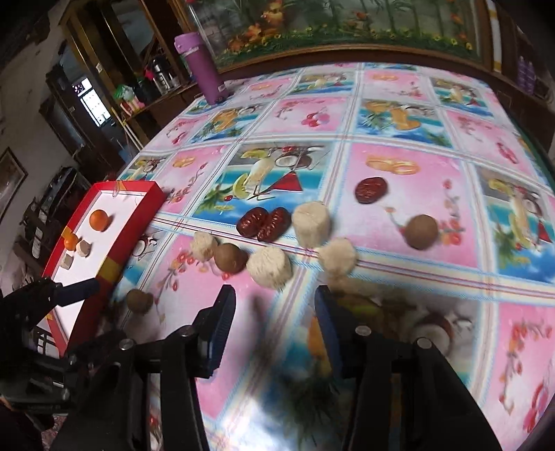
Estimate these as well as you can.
How far from the camera would you say the surface at (436, 339) is (inches)?
Answer: about 3.4 in
Is the surface at (392, 198) nearer the camera than the surface at (389, 95), or is it the reverse?
Answer: the surface at (392, 198)
Between the surface at (436, 339) and the surface at (273, 109), how far is it (inches)?
Answer: about 14.2 in
Give me the direct distance from the surface at (392, 198) to the surface at (398, 138). Give it in inches.
Answer: about 3.7 in
Quick one: depth of the surface at (398, 138) (inches)?
Answer: about 7.4 in
I'm trying to tell which is farther from the camera, the surface at (273, 109) or the surface at (286, 224).
Answer: the surface at (273, 109)
